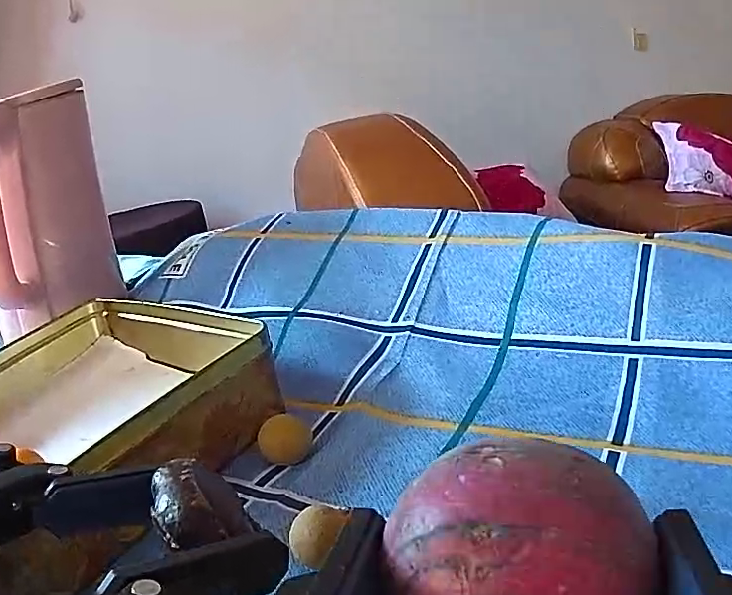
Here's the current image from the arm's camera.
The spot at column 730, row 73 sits 259.0cm from the camera.
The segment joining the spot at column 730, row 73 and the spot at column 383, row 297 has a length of 305.6cm.
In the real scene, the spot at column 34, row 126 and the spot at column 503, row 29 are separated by 241.0cm, point to point.
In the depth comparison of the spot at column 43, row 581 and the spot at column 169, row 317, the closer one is the spot at column 43, row 581.
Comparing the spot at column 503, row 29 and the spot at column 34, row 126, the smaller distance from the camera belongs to the spot at column 34, row 126.
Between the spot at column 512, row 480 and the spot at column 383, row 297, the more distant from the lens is the spot at column 383, row 297.
